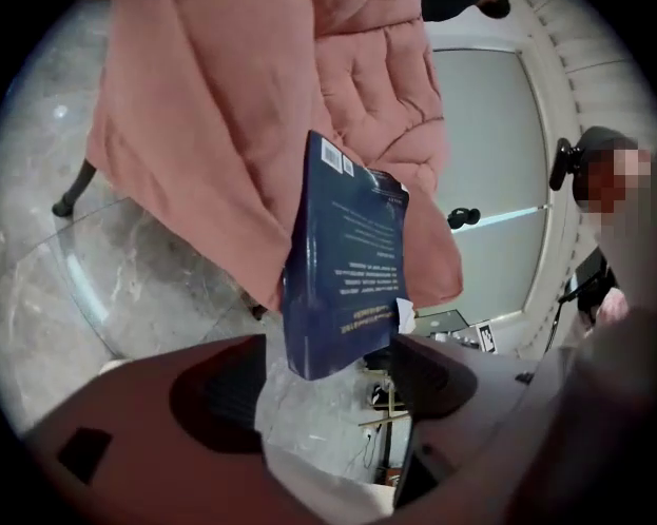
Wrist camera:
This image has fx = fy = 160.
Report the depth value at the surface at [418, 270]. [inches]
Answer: 10.4 inches
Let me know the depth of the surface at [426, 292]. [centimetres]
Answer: 27.0 centimetres
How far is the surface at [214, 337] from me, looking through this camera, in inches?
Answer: 15.3 inches
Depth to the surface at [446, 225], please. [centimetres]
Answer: 27.3 centimetres
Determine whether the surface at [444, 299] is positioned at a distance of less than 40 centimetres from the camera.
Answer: Yes
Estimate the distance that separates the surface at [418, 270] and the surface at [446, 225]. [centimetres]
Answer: 11.9 centimetres
